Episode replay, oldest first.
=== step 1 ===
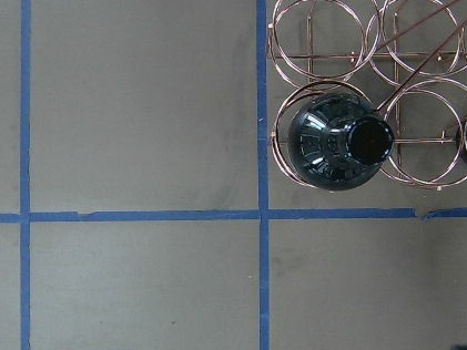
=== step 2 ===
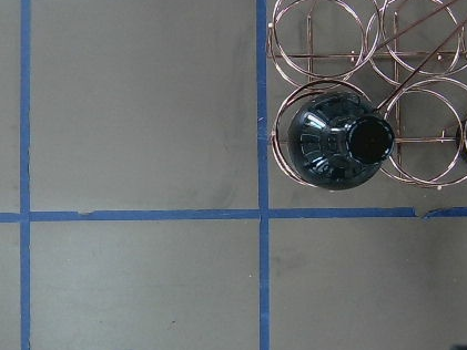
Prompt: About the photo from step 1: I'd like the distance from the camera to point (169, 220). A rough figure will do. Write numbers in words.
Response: Five hundred twenty-nine millimetres.

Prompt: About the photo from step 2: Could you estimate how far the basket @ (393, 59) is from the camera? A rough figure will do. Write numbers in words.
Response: Five hundred thirteen millimetres.

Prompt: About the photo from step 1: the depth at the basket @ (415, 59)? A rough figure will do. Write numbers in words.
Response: Five hundred twelve millimetres.

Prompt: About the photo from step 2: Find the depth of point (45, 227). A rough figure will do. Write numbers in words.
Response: Five hundred thirty-six millimetres.

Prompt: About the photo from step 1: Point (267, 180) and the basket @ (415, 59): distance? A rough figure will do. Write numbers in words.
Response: One hundred ninety-four millimetres.

